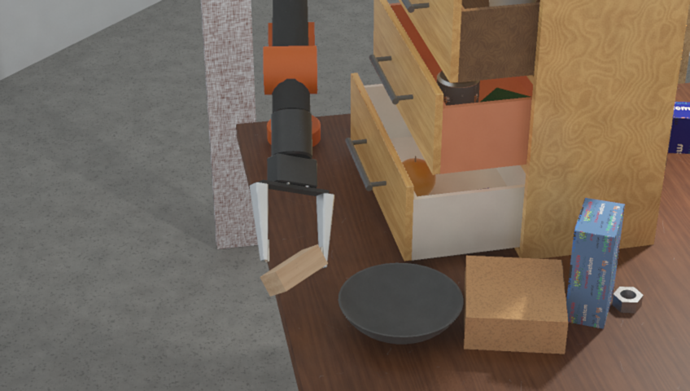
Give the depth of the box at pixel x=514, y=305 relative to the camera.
The depth is 1.90 metres.
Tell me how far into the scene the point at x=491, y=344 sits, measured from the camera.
The camera is 1.90 metres from the point at x=491, y=344.
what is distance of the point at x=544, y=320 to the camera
The depth is 1.87 metres.
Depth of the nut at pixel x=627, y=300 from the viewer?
Somewhere near 1.97 metres.
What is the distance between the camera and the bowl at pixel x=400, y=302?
Somewhere near 2.00 metres.
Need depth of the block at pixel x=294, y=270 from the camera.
The depth is 1.91 metres.
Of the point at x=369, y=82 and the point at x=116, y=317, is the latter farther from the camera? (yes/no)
No
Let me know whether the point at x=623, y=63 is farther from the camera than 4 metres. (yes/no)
No
